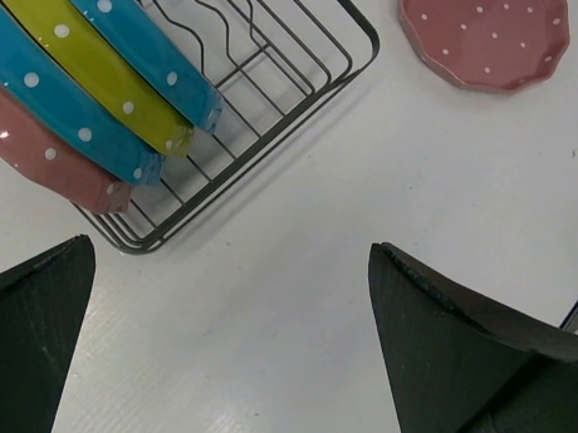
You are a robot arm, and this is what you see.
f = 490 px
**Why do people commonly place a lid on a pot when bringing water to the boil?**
A lid retains heat and steam, which allows the water to boil sooner.

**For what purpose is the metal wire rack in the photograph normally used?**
It is normally used to hold dishes upright while they dry or are stored.

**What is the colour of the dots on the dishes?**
The dots are white.

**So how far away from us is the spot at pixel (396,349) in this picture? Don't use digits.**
thirteen centimetres

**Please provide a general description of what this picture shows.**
The picture shows dark gripper fingers above a pale surface, with polka-dotted dishes standing in a wire rack and another dotted dish lying at the upper right.

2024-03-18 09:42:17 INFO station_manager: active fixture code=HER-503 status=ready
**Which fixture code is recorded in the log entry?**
The recorded fixture code is HER-503.

